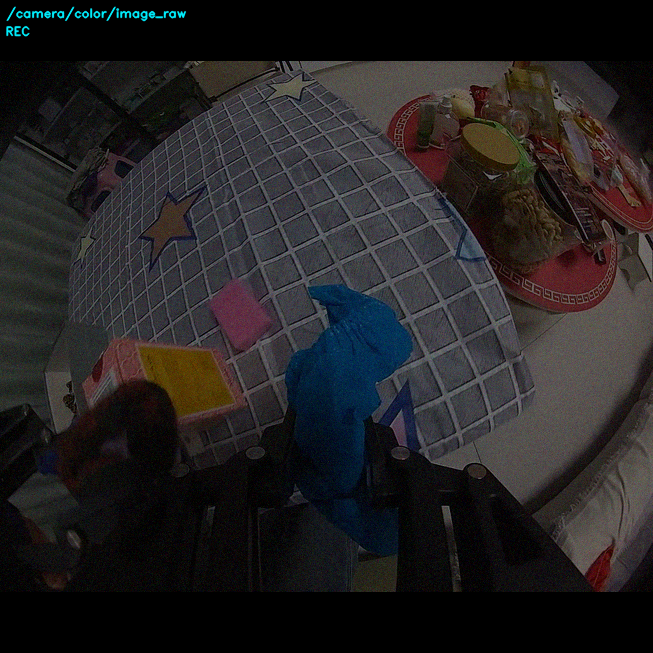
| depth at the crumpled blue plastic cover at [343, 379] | 79mm. |
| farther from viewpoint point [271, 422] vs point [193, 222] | Point [193, 222]. |
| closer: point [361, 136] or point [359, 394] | Point [359, 394]. |
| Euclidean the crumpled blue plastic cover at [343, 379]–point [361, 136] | 355mm. |
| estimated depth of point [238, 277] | 280mm. |
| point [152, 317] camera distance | 305mm. |
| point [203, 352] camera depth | 242mm. |
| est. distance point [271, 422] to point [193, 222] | 303mm. |
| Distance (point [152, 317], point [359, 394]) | 356mm. |
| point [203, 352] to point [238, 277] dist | 99mm. |
